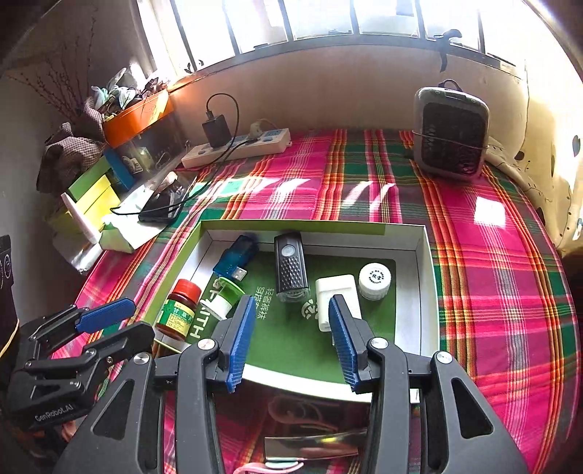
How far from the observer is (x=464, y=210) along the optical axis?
22.3cm

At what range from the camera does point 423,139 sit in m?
0.248

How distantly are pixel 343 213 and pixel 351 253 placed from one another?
0.218 ft

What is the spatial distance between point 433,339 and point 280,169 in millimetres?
328

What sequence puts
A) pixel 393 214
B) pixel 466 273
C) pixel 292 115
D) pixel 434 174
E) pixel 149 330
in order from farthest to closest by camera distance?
pixel 292 115
pixel 434 174
pixel 393 214
pixel 466 273
pixel 149 330

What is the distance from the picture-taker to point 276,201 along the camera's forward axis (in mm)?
302

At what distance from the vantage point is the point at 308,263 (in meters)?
0.220

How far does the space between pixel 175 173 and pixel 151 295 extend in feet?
0.930

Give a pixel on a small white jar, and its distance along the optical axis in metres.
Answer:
(374, 280), 0.171 metres

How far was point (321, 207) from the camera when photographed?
0.275 meters

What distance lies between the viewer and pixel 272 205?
29.7 centimetres

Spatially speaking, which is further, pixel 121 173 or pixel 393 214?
pixel 121 173

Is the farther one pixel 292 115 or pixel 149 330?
pixel 292 115

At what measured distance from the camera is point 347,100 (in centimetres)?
39.9

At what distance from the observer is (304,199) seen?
29.2cm

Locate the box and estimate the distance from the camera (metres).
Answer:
(423,263), 0.171 metres

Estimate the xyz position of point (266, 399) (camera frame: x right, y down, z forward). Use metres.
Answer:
(-0.018, 0.120, 0.143)

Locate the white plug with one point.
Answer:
(337, 292)

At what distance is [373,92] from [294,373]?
49.8cm

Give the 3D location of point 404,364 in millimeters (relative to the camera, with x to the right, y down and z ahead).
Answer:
(40, 42, 63)
